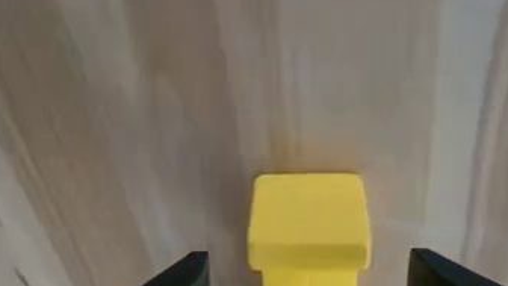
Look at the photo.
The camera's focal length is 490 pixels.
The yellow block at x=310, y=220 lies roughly 2.4 centimeters from the fingertips.
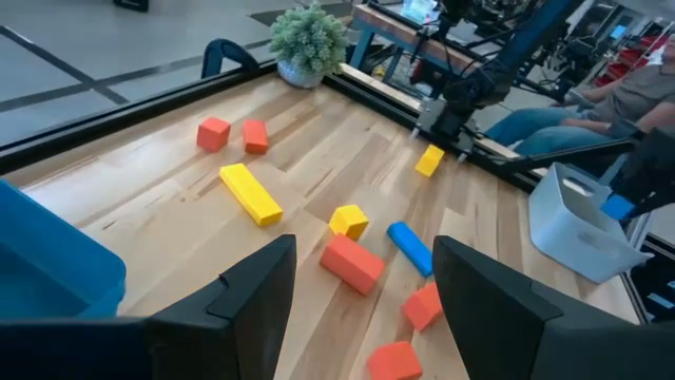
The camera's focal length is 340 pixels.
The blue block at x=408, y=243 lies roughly 32.7 centimeters from the fingertips.
